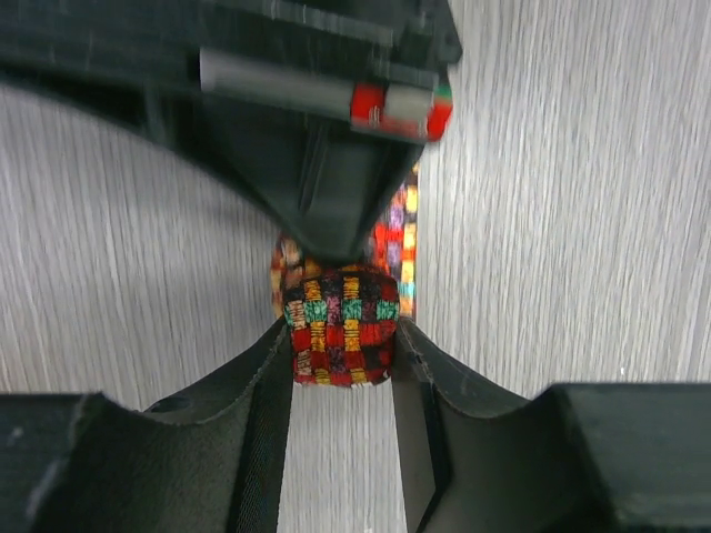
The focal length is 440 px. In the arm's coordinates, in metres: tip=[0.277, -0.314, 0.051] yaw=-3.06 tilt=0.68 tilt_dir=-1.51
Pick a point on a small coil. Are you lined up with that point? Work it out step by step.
Small coil: pixel (339, 327)
Spot straight below the gripper: (346, 322)
Gap right in the picture ≈ -0.002 m
Gap up in the picture ≈ 0.004 m
Picture right, in the arm's axes = (cos(yaw), sin(yaw)) = (cos(-3.06), sin(-3.06)) = (-0.997, -0.082)
Picture up, in the arm's axes = (-sin(yaw), cos(yaw)) = (0.082, -0.997)
Move = gap right × picture right + gap up × picture up = -0.002 × (-0.997, -0.082) + 0.004 × (0.082, -0.997) = (0.002, -0.004) m
Goal = tip + move = (0.277, -0.314) + (0.002, -0.004) = (0.279, -0.318) m
Distance to move = √(0.002² + (-0.004)²) = 0.004 m
Lined up (within 0.02 m)? 0.004 < 0.02, so yes
